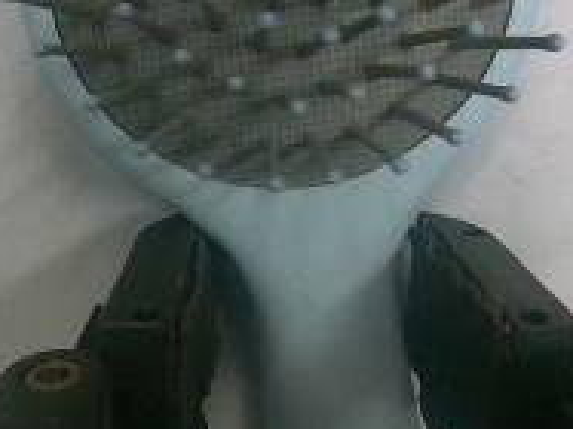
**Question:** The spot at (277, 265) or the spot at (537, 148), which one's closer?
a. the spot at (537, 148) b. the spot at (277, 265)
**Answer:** b.

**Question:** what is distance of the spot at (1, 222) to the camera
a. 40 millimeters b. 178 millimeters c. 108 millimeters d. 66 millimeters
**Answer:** c.

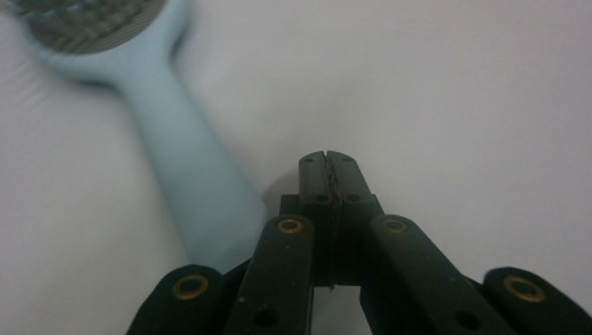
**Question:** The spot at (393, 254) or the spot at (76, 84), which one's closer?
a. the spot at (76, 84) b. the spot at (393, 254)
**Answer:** b.

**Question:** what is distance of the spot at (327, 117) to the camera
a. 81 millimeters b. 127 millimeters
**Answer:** b.

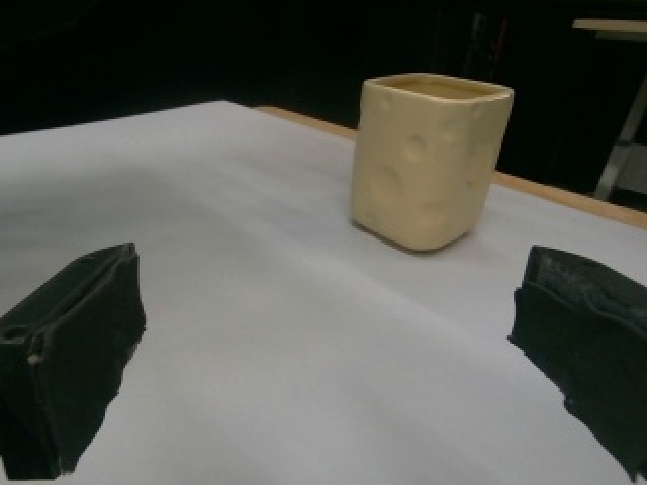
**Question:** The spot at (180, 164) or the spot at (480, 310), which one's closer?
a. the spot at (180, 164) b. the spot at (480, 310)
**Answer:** b.

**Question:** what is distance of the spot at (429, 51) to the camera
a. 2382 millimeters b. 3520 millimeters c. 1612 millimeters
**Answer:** c.

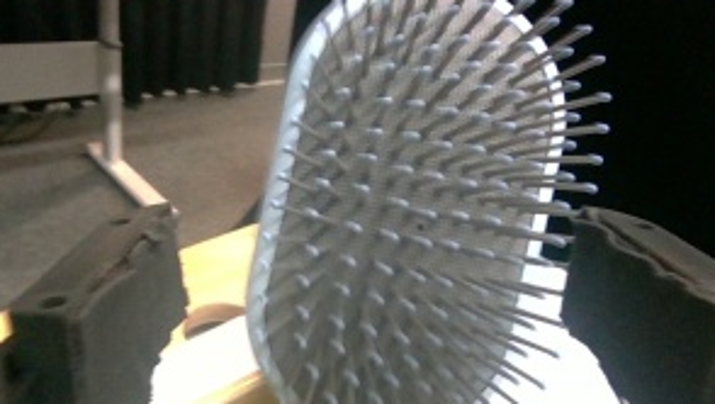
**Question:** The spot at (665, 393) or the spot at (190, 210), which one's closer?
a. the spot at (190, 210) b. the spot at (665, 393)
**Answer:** b.

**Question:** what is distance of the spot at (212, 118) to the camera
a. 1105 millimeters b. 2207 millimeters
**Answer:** b.

